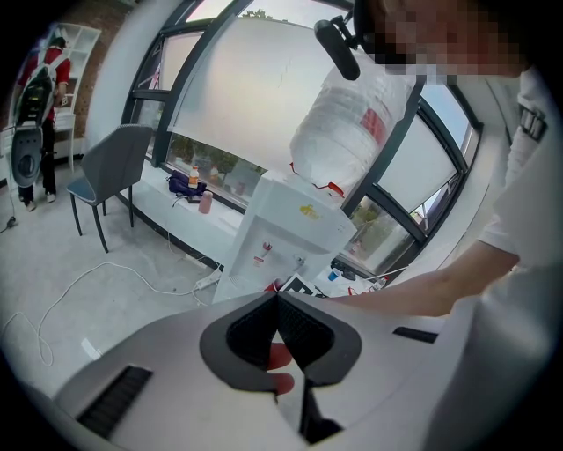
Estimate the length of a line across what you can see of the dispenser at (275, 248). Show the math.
Actual size ~ 28.8 cm
Endpoints: (237, 231), (322, 269)
Apparent size = sqrt((322 - 237)**2 + (269 - 231)**2) = 93 px
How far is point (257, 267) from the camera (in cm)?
45.3
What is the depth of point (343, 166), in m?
0.306
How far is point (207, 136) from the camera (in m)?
0.849
